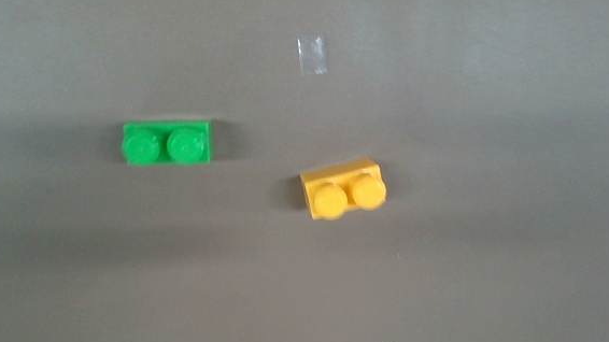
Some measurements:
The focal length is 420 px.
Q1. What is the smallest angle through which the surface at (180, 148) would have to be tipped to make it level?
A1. Around 2°

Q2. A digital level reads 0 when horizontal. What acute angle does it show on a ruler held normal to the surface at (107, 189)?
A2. Around 90°

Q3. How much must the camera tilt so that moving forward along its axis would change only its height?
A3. Around 14°

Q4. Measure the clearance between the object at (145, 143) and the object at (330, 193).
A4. Around 7.5 cm

